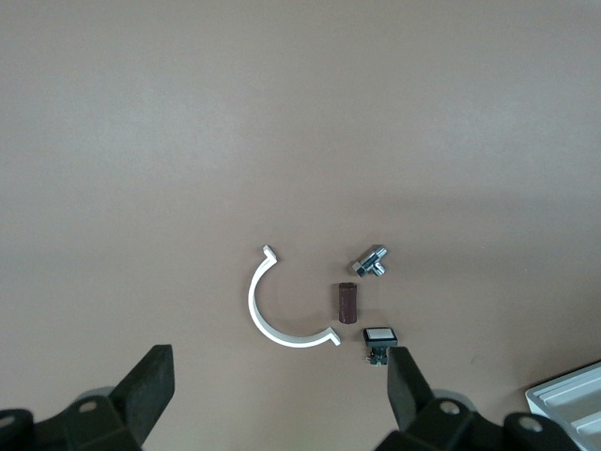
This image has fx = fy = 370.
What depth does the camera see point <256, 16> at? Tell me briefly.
51.7 cm or so.
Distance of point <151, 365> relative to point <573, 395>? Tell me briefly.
75.2 cm
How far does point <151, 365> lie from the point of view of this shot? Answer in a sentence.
It's about 13.3 cm away.
